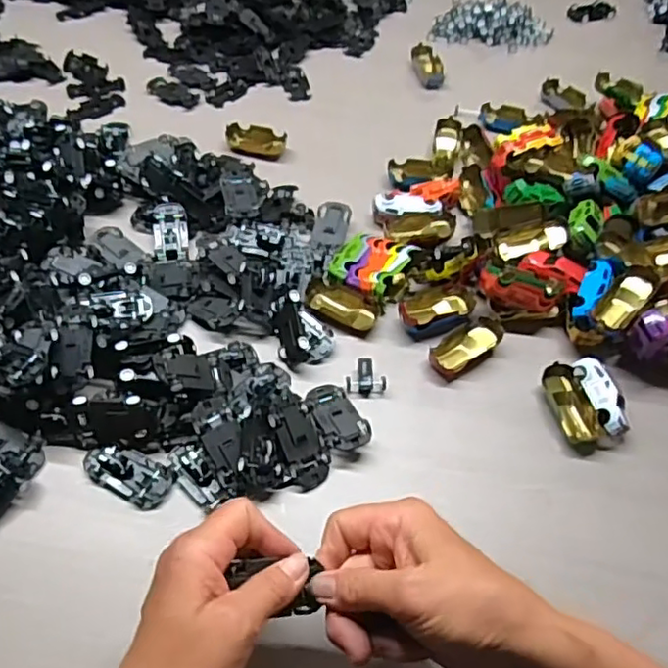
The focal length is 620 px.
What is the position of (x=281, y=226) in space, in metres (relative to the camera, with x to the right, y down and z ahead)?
(-0.048, -0.096, 0.567)

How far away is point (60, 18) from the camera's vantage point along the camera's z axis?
0.81m

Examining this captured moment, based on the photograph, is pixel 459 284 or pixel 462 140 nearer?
pixel 459 284

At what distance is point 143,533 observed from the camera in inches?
15.99

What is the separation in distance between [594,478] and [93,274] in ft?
1.36

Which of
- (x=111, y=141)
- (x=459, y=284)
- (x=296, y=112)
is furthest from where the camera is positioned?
(x=296, y=112)

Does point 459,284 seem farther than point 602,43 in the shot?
No

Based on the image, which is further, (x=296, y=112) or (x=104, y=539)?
(x=296, y=112)

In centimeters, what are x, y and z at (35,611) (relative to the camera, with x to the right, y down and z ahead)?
(-19.3, 18.0, 37.7)

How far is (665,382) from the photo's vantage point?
1.683 ft

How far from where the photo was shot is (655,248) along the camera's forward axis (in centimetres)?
58.6

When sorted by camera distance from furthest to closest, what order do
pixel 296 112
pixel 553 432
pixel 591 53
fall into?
pixel 591 53 → pixel 296 112 → pixel 553 432

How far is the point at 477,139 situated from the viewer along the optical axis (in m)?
0.68

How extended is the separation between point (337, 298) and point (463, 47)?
45.5 cm

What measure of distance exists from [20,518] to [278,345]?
23.0 cm

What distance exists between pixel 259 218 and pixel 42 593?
13.86 inches

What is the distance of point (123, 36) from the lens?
77.9cm

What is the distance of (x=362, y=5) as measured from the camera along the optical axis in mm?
844

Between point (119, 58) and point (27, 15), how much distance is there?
167 mm

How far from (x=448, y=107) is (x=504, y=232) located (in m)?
0.21

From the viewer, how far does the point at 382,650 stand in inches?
12.19

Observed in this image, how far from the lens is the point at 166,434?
439 millimetres

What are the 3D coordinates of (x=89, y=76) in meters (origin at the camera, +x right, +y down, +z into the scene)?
(-0.284, -0.297, 0.721)
